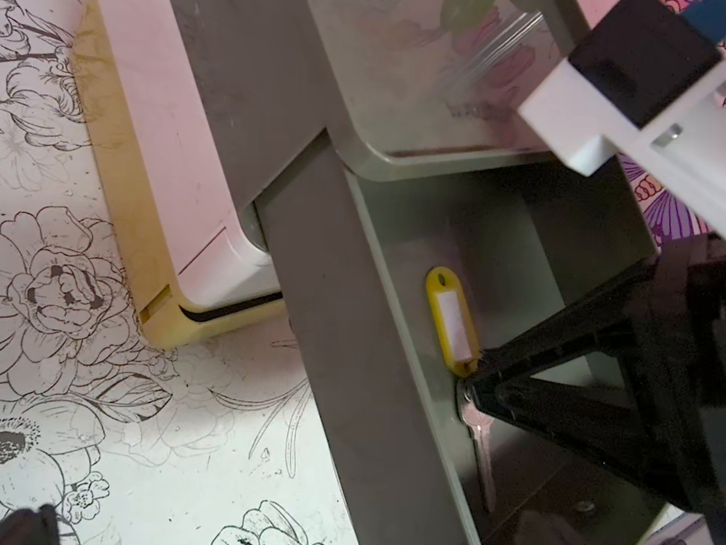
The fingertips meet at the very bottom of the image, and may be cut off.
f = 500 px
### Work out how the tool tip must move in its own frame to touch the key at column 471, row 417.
0.077 m right, then 0.062 m down, then 0.097 m forward

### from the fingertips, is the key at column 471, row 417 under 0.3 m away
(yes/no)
Yes

